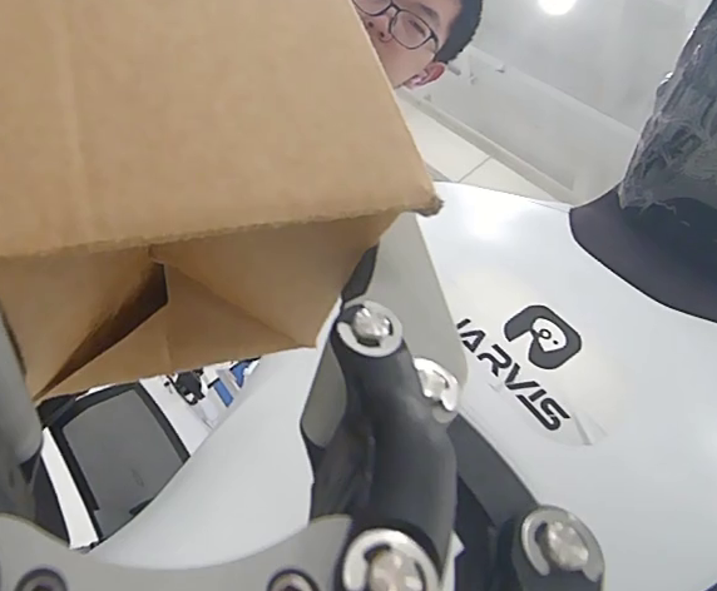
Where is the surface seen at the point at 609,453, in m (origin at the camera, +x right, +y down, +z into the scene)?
(0.110, 0.069, 0.326)

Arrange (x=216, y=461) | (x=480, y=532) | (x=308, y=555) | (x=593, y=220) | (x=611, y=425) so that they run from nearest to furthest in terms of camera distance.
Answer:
1. (x=308, y=555)
2. (x=480, y=532)
3. (x=611, y=425)
4. (x=216, y=461)
5. (x=593, y=220)

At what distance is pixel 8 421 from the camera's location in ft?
0.288

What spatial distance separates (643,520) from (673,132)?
0.244m

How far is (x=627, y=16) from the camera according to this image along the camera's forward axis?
13.022 ft

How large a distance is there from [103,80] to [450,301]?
0.284 metres

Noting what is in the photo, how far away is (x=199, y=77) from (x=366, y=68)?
1.24 inches

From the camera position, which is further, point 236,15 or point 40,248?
point 236,15

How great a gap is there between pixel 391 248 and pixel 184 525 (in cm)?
33.7

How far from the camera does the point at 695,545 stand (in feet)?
1.080

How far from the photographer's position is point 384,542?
72 millimetres

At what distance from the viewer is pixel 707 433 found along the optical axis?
0.341m

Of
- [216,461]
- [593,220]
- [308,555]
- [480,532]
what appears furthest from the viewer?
[593,220]

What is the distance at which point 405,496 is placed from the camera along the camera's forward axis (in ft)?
0.259

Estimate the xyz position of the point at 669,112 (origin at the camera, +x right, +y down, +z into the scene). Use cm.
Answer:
(20.1, -12.1, 43.9)

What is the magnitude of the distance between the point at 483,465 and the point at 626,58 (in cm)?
470.6

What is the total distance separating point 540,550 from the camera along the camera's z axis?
0.089 meters

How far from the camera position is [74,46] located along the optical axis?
0.092 m

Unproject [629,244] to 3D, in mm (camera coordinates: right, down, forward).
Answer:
(170, -35, 444)

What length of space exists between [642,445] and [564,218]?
16.6cm

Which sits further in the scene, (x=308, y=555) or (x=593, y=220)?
(x=593, y=220)

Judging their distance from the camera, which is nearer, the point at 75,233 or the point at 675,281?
the point at 75,233

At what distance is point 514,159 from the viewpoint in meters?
5.553
